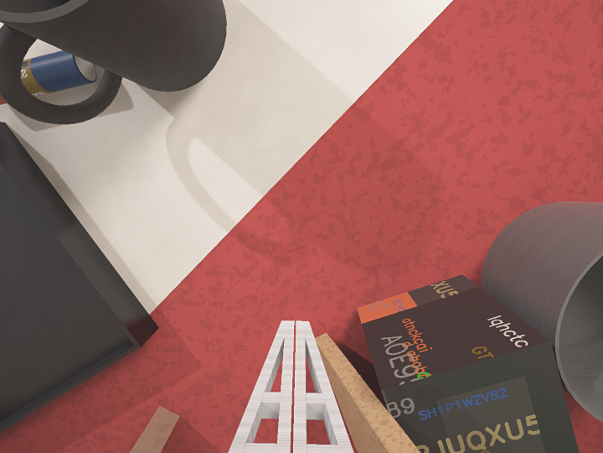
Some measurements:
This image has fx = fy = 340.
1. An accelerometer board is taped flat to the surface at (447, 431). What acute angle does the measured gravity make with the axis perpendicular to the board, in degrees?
0
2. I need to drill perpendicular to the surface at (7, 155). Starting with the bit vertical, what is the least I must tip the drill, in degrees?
90
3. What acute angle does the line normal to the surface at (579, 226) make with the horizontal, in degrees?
2
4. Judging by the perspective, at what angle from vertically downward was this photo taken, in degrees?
11
